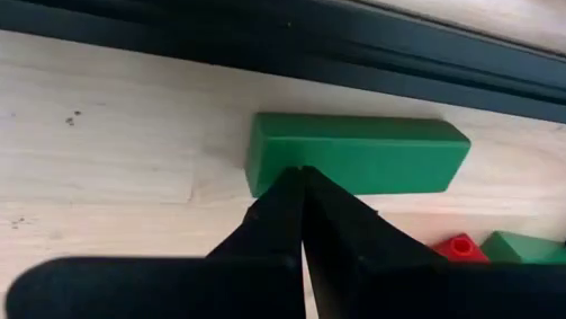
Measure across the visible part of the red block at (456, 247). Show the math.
Actual size ~ 2.1 cm
Endpoints: (432, 246), (478, 248)
Size in the image = sqrt((478 - 432)**2 + (248 - 246)**2) = 46 px
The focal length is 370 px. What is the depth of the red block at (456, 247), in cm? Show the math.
Depth = focal length * actual size / size in the image = 370 * 2.1 / 46 = 16.9 cm
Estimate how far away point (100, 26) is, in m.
0.072
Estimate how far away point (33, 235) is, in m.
0.119
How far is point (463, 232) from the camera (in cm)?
18.0
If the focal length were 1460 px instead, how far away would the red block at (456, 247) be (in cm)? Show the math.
Depth = focal length * actual size / size in the image = 1460 * 2.1 / 46 = 66.7 cm
